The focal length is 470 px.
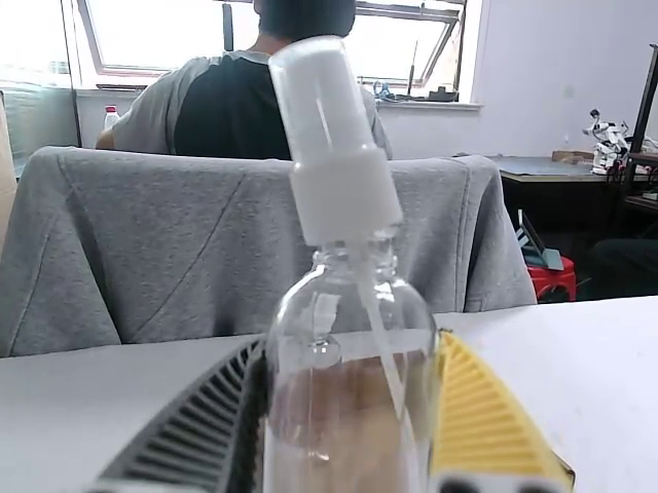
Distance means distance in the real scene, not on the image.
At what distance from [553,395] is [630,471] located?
74 mm

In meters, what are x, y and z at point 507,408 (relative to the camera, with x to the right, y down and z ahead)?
(0.036, 0.032, 0.092)

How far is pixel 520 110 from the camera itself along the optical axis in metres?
2.609

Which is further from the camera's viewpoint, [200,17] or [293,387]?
[200,17]

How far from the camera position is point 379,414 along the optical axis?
102 millimetres

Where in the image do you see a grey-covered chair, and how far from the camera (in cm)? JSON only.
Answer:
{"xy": [134, 237], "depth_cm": 42.1}

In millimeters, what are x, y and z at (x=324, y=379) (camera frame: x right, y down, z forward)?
(0, 30, 103)

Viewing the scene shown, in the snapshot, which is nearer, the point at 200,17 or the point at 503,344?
the point at 503,344

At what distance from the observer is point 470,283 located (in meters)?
0.524

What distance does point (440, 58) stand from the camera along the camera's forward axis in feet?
8.266

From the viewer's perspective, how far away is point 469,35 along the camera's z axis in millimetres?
2444

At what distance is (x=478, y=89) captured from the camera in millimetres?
2534

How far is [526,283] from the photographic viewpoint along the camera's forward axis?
1.752 feet

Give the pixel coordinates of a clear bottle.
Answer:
(350, 389)

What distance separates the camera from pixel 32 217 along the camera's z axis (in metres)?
0.391

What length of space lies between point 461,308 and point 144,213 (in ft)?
1.135

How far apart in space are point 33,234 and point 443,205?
0.381 meters

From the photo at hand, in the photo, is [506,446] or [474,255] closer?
[506,446]

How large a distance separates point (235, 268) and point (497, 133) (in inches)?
98.99
